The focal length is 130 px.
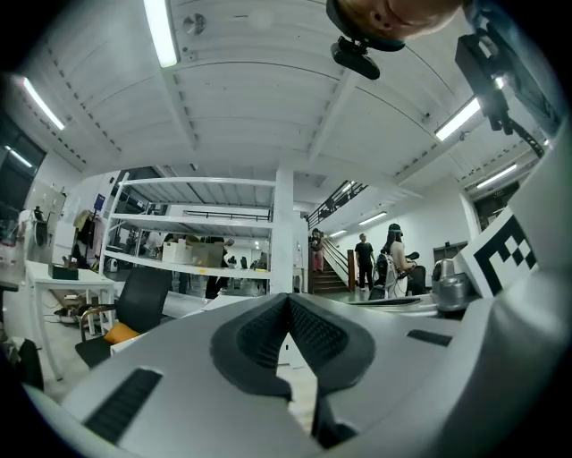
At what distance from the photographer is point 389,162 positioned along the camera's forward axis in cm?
199.9

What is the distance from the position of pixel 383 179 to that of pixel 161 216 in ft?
11.645

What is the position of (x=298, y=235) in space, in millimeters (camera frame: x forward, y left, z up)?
(4012, -374, -200)

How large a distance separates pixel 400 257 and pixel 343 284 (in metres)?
3.082

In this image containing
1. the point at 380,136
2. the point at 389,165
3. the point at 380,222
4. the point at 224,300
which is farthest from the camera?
the point at 380,222

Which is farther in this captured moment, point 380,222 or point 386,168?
point 380,222

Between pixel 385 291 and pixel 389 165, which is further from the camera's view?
pixel 389 165

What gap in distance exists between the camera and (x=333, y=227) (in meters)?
5.673

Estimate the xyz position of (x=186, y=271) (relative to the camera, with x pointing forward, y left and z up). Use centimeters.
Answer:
(91.9, 80.0, -34.3)

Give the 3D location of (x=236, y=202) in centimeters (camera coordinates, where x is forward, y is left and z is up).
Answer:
(166.5, 63.4, 34.2)

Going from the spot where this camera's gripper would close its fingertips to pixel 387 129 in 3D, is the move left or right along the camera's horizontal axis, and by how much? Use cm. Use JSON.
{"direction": "right", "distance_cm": 144.1}

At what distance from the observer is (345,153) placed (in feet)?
6.503

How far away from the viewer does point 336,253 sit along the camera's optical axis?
4703 millimetres

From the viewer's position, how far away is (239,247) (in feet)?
20.169

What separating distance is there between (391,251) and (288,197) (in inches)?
58.35

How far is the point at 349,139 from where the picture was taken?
1706 mm

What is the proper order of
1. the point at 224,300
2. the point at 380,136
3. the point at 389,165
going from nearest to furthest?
the point at 224,300 < the point at 380,136 < the point at 389,165

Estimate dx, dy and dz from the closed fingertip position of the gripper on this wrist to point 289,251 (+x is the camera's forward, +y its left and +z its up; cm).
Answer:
(142.0, -3.3, -20.8)

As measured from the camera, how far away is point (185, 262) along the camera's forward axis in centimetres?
121.3

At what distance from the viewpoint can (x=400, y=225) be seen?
3231mm

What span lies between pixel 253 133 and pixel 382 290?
2679 mm

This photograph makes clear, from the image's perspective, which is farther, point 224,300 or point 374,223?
point 374,223

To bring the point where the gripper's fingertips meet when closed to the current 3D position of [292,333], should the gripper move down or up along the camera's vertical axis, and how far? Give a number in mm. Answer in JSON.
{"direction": "down", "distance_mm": 34}

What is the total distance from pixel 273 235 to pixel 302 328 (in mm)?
1031

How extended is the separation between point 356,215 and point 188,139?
5.029 m

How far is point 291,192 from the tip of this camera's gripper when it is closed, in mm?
1732

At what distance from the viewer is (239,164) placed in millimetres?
2000
